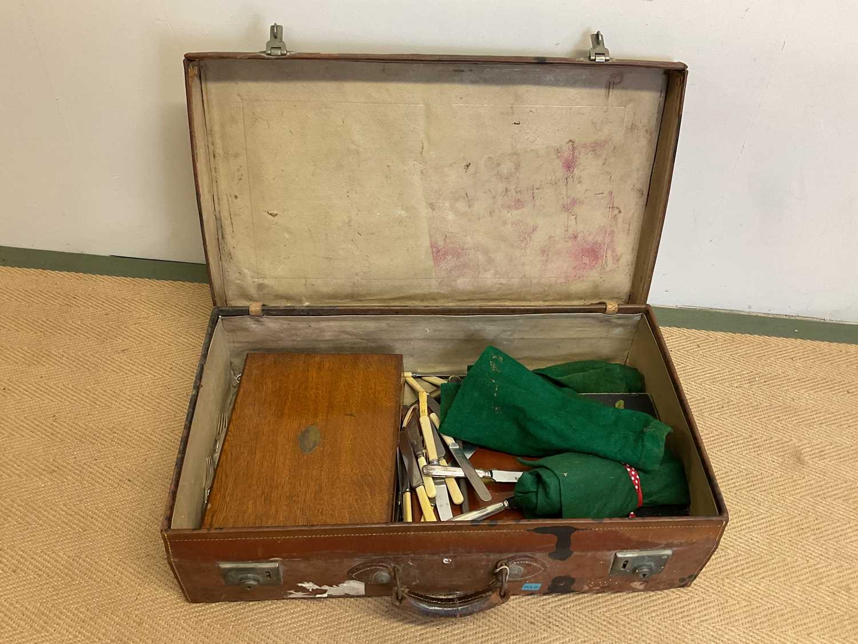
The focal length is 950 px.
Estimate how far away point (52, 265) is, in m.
1.53
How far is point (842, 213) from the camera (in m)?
1.36
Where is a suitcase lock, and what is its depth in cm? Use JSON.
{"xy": [639, 562], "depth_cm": 108.2}
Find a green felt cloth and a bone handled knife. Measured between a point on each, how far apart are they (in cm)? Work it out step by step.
Green felt cloth: at (542, 417), depth ≈ 119.6 cm
Bone handled knife: at (434, 460), depth ≈ 121.2 cm
Offset across the image ≈ 14.7 cm
Depth offset = 121.2 - 119.6 = 1.6 cm
Straight-line distance = √(offset across the image² + depth offset²) = √(14.7² + 1.6²) = 14.8 cm
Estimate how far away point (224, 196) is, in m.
1.22
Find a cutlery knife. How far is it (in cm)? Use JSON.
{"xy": [479, 472], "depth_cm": 119.3}
